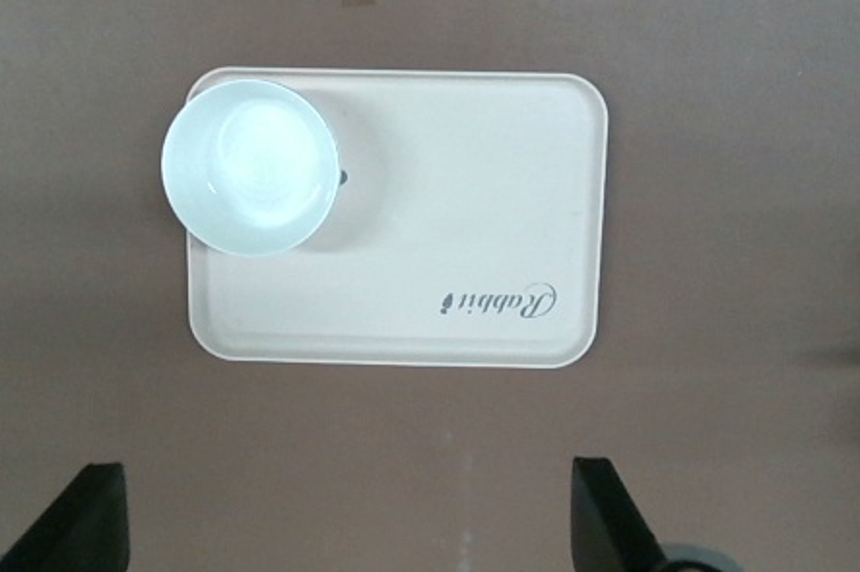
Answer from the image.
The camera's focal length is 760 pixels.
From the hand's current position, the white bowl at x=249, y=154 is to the left.
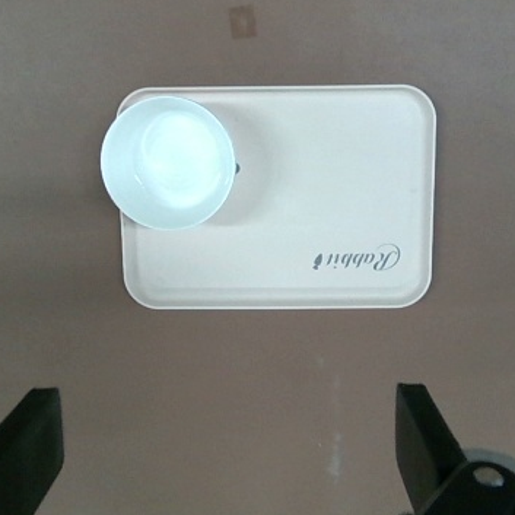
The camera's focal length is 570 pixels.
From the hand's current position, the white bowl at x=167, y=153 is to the left.
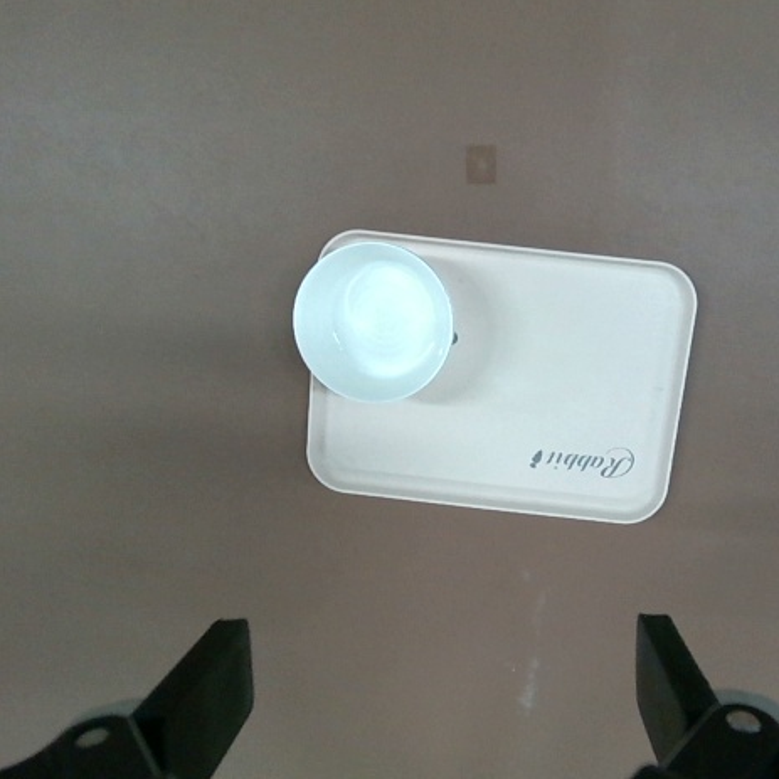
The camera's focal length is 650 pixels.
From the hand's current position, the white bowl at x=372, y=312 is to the left.
